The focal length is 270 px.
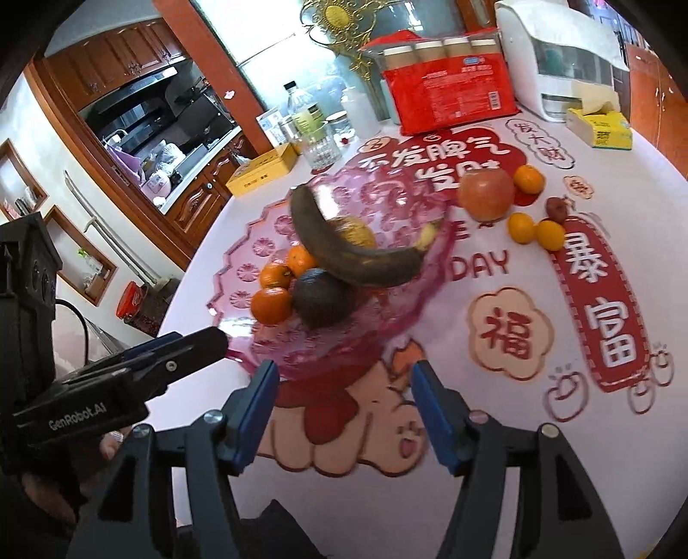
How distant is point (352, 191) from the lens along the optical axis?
0.325 metres

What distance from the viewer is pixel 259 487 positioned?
0.200 meters

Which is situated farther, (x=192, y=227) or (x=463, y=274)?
(x=192, y=227)

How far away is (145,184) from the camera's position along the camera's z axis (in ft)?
3.320

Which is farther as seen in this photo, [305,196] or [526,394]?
[305,196]

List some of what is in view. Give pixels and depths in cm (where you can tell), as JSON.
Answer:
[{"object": "apple", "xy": [486, 194], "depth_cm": 24.0}, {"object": "dark red fruit", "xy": [557, 209], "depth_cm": 21.4}, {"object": "dark avocado", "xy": [320, 297], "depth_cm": 23.5}, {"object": "yellow fruit", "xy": [357, 230], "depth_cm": 26.0}, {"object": "dark overripe banana", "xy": [344, 250], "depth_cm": 22.7}, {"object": "tissue box", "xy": [600, 127]}]

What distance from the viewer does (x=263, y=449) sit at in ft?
0.737

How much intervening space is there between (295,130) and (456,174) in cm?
44.2

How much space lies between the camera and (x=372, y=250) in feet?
0.747

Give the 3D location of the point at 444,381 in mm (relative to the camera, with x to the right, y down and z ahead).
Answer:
(83, 71, 201)

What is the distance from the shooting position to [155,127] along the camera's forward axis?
1.408m

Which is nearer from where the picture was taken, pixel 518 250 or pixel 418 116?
pixel 518 250

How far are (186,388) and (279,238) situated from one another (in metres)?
0.257

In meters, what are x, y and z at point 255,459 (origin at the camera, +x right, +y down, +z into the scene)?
(-0.091, 0.167, 0.220)

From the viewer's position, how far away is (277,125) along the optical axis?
1.955 feet

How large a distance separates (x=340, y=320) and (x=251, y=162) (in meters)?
0.590

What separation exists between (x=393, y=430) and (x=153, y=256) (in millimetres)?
1477

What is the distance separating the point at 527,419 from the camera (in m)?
0.153
